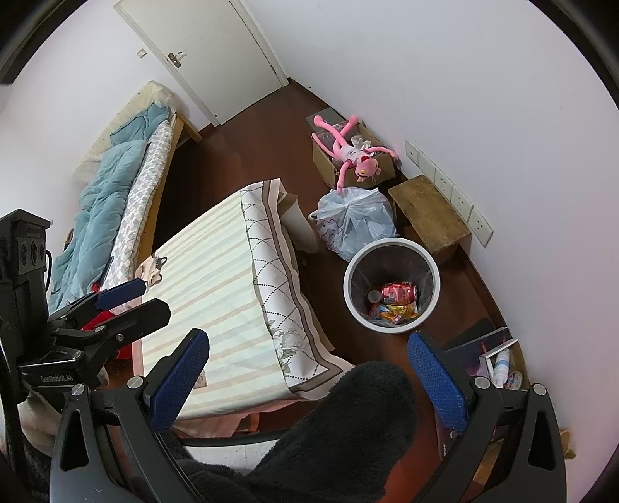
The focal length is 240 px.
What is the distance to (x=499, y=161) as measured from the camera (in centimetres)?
32.9

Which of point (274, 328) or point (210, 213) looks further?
point (210, 213)

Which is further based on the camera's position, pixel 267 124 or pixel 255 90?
pixel 255 90

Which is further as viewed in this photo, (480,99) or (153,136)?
(153,136)

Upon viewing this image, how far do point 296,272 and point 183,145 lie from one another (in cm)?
240.5

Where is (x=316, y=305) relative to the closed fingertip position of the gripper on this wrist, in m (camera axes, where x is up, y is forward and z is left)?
(-0.125, 0.777, -0.037)

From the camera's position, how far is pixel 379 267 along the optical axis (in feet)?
2.301

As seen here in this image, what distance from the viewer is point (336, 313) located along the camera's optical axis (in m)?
0.863

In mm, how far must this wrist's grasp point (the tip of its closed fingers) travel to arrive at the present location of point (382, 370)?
254

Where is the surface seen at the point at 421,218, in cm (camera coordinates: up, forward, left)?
(13.7, 66.6, -35.5)

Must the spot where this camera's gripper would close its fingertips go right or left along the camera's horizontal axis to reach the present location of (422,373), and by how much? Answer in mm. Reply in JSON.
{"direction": "right", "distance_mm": 51}

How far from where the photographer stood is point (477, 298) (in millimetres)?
679

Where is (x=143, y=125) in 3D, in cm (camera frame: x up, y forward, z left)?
(130.0, 158.7, 153.5)

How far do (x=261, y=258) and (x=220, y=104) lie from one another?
7.334 feet

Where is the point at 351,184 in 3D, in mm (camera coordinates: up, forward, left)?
(310, 891, -176)

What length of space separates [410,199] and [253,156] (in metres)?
1.218

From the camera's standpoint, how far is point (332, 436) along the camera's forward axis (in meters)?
0.269

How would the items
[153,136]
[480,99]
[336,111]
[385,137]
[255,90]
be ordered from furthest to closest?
[255,90], [153,136], [336,111], [385,137], [480,99]

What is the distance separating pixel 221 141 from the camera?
188.4 cm

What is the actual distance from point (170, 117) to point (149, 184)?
3.773 ft

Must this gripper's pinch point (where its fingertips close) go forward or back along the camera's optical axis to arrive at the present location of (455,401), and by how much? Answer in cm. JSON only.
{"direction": "back", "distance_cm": 6.8}

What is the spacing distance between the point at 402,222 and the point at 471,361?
1.876ft

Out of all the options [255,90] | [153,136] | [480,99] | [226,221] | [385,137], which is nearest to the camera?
[480,99]

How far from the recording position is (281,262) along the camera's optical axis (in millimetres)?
573

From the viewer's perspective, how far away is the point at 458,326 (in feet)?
2.207

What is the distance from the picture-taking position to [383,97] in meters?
0.642

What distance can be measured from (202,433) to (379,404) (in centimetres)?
59.8
